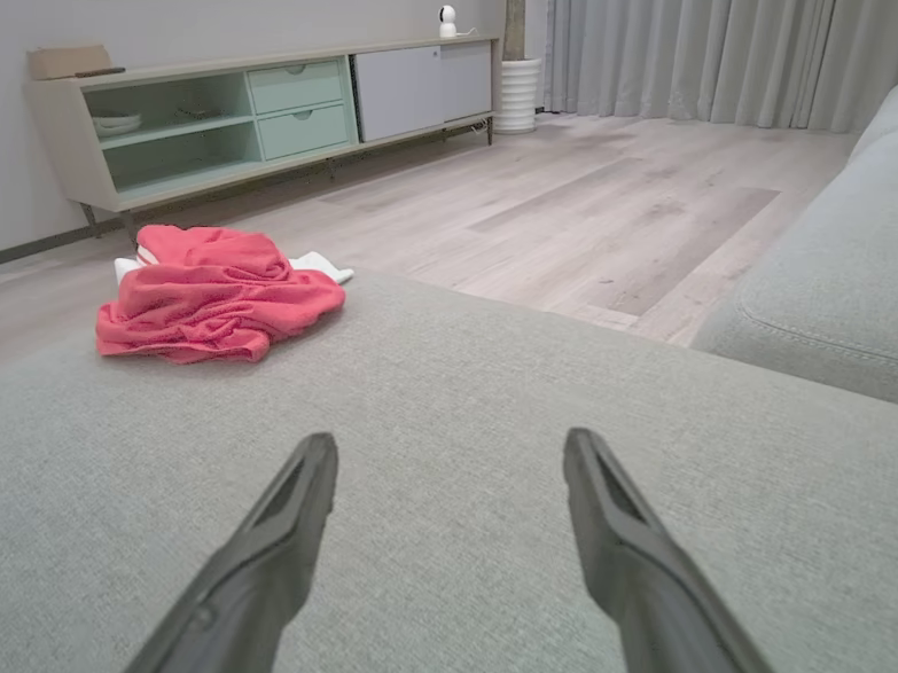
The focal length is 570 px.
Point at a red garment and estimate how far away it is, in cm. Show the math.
Pixel: (213, 302)
Endpoints: (118, 292), (343, 300)
Apparent span = √((343 - 118)² + (300 - 292)²) = 225 px
True span ≈ 15.8 cm
Depth = focal length · true span / apparent span = 570 · 15.8 / 225 = 40.0 cm
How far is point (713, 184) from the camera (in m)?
2.10
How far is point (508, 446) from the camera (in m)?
0.29
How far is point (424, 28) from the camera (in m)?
2.76
